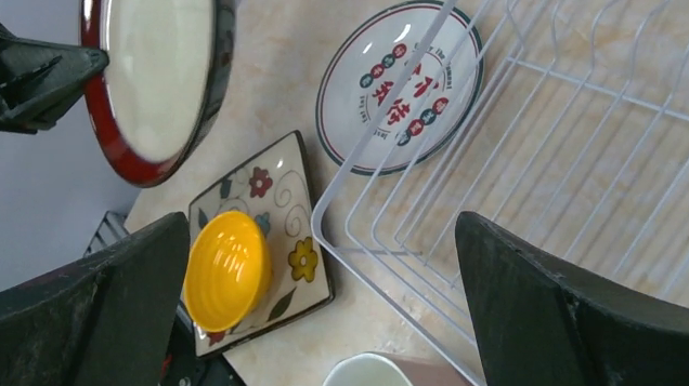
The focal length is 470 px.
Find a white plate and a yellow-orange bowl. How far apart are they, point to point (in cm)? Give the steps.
White plate: at (364, 69), depth ≈ 55.2 cm
Yellow-orange bowl: at (228, 277), depth ≈ 51.9 cm
Offset in the image plane ≈ 28.2 cm
Depth offset = 55.2 - 51.9 = 3.3 cm
Straight-line distance = sqrt(offset in the image plane^2 + depth offset^2) = sqrt(28.2^2 + 3.3^2) = 28.4 cm
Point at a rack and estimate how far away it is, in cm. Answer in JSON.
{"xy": [620, 148], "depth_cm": 35.5}
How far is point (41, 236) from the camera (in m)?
0.763
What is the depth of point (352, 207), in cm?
49.5
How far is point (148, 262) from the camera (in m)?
0.113
